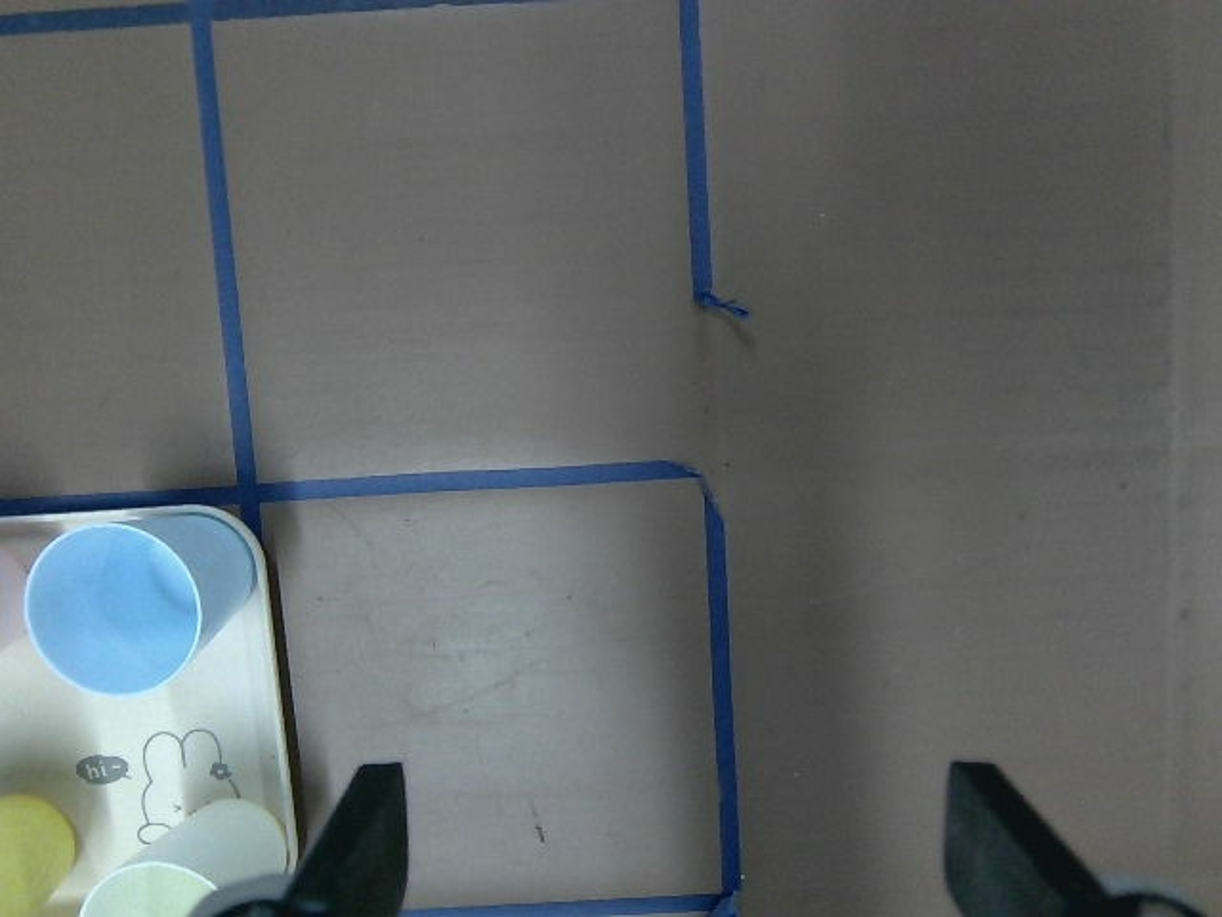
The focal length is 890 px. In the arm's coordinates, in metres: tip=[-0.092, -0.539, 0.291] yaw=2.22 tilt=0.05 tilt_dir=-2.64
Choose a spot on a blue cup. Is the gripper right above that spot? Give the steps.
Blue cup: at (125, 597)
Where the gripper would land: (640, 536)
Offset right in the image ≈ -0.256 m
Offset up in the image ≈ -0.021 m
Image right, in the arm's axes = (cos(yaw), sin(yaw)) = (cos(2.22), sin(2.22)) = (-0.605, 0.797)
Image up, in the arm's axes = (-sin(yaw), cos(yaw)) = (-0.797, -0.605)
Move = offset right · image right + offset up · image up = -0.256 · (-0.605, 0.797) + (-0.021) · (-0.797, -0.605) = (0.172, -0.191) m
Goal = tip + move = (-0.092, -0.539) + (0.172, -0.191) = (0.080, -0.730) m
Distance to move = √(0.172² + (-0.191)²) = 0.257 m
Lined up (within 0.02 m)? 0.257 ≥ 0.02, so no
